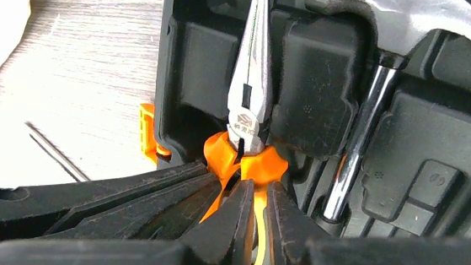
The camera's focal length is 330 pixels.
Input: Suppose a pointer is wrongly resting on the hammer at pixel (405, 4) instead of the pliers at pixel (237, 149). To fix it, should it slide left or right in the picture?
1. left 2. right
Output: 1
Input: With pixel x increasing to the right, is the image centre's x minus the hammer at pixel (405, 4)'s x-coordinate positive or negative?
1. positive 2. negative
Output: 2
